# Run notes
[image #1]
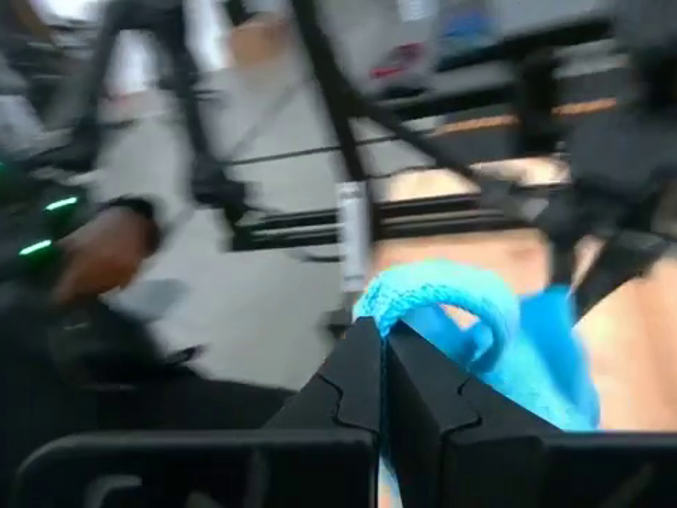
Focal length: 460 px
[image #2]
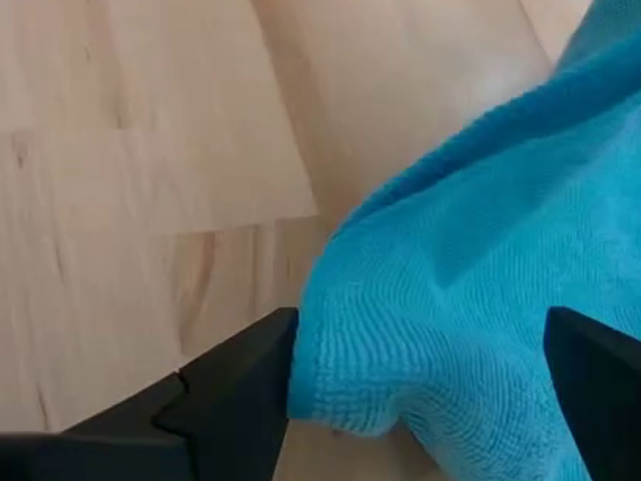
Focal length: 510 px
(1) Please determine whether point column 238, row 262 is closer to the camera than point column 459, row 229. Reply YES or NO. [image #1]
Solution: NO.
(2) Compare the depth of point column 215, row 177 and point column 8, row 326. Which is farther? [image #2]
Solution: I think point column 215, row 177.
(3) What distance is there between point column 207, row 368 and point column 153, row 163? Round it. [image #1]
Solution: Estimated: 8 feet.
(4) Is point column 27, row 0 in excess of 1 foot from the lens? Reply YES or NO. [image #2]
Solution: NO.
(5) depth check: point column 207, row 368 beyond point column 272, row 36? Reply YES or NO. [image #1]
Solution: NO.
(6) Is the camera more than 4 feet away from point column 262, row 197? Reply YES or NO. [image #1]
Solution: YES.
